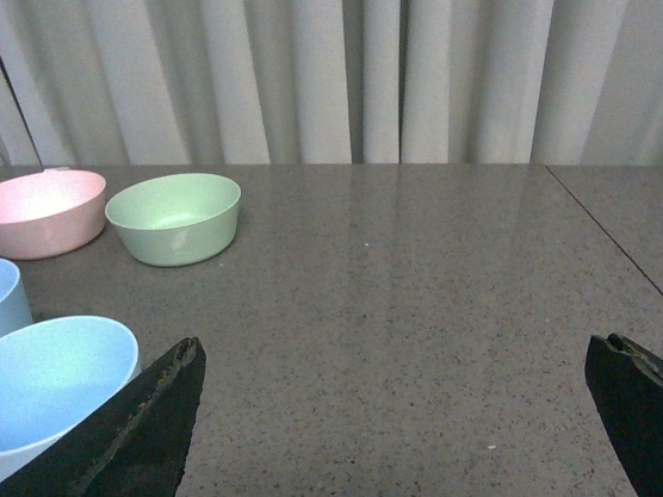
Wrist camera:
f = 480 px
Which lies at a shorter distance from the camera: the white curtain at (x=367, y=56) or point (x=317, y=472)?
I'd say point (x=317, y=472).
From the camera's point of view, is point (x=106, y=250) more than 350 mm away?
yes
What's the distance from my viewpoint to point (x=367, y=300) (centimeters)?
Depth: 37.0 cm.
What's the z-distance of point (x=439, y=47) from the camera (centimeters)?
54.5 cm from the camera.
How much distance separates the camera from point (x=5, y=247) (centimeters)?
Estimated at 42.2 cm.
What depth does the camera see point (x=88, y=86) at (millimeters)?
That's 617 mm.
